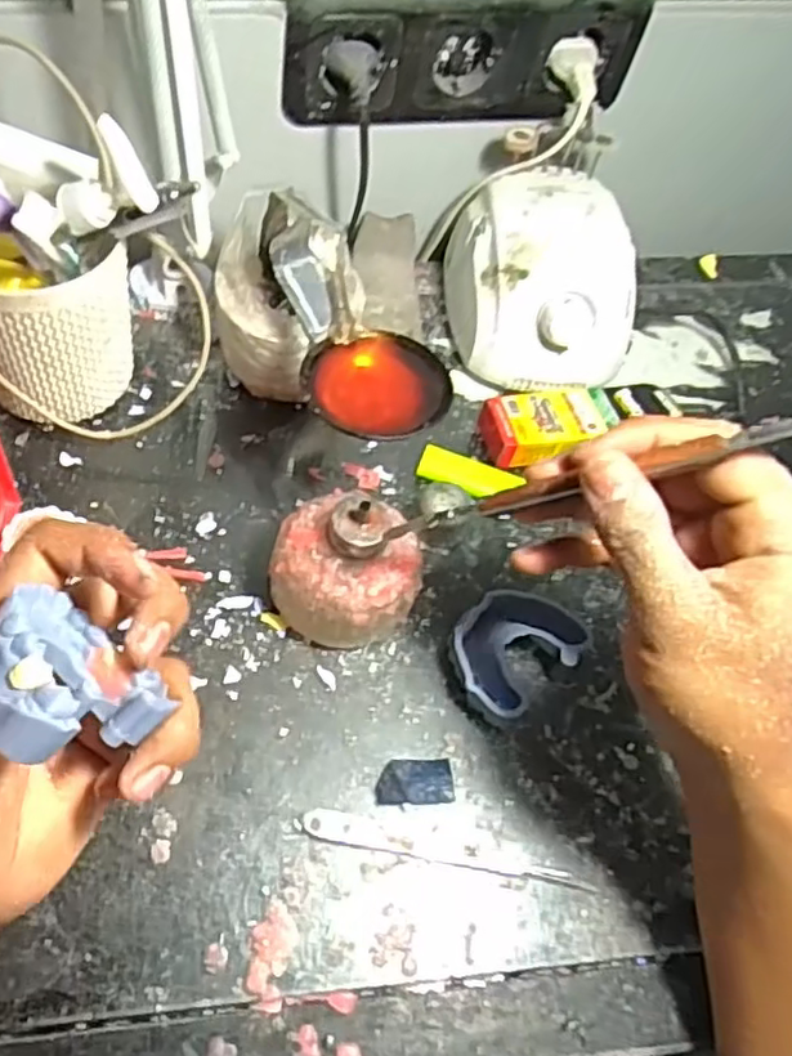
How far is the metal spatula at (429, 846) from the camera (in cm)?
37.0
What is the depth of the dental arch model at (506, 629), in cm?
41.3
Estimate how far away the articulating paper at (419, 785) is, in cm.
38.5
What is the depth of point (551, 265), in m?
0.488
